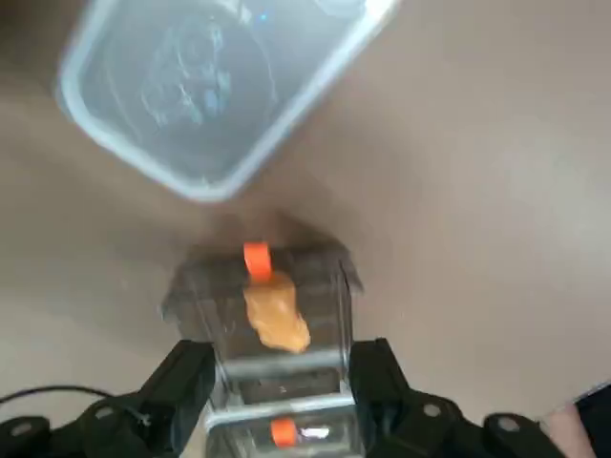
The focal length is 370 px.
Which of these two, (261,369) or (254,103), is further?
(261,369)

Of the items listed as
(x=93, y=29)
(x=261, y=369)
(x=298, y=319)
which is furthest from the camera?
(x=261, y=369)

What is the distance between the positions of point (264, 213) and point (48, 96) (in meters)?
0.141

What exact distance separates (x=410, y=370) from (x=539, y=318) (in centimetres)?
12.7

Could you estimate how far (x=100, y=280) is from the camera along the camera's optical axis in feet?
0.898

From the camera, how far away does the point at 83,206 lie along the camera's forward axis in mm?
241

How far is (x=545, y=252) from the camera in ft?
0.959

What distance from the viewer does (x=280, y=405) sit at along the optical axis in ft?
0.944

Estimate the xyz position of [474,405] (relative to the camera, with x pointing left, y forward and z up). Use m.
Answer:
(-0.182, 0.401, -0.190)

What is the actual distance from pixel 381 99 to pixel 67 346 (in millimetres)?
314

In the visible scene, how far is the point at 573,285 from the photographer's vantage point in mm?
315

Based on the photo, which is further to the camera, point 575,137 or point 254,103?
point 575,137

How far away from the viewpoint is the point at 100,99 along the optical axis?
206 mm

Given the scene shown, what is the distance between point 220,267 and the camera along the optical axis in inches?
10.88

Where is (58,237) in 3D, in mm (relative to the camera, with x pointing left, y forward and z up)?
(172, 252, -3)

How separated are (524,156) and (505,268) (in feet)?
0.317

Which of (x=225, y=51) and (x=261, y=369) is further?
(x=261, y=369)

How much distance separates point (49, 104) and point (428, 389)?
1.302ft

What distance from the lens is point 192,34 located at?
0.634 ft

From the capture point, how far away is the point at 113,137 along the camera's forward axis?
217mm

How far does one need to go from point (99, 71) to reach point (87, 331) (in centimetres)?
20.8

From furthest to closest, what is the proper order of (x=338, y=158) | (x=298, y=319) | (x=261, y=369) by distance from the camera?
1. (x=261, y=369)
2. (x=298, y=319)
3. (x=338, y=158)

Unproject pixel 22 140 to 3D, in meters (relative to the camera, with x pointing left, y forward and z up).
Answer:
(0.169, 0.216, 0.055)
